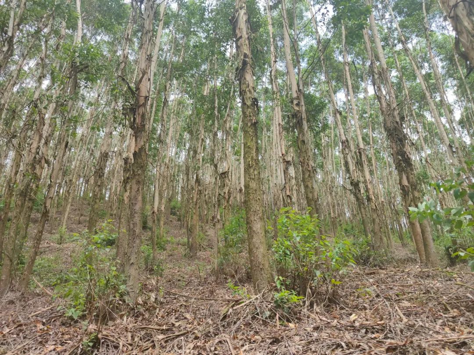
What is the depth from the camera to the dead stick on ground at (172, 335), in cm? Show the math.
Edge pixels: (158, 339), (189, 331)
Real size across the view ≈ 36.4 cm
Apparent size = √((189 − 158)² + (339 − 331)²) = 32 px
Focal length ≈ 240 px
Depth = focal length × real size ÷ apparent size = 240 × 36.4 ÷ 32 = 273.0 cm
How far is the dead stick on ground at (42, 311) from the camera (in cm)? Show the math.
Edge pixels: (28, 316), (56, 304)
Real size across the view ≈ 43.7 cm
Apparent size = √((56 − 28)² + (316 − 304)²) = 30 px
Depth = focal length × real size ÷ apparent size = 240 × 43.7 ÷ 30 = 349.6 cm
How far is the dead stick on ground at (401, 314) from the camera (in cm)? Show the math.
Edge pixels: (394, 305), (406, 321)
Real size across the view ≈ 20.1 cm
Apparent size = √((406 − 394)² + (321 − 305)²) = 20 px
Depth = focal length × real size ÷ apparent size = 240 × 20.1 ÷ 20 = 241.2 cm
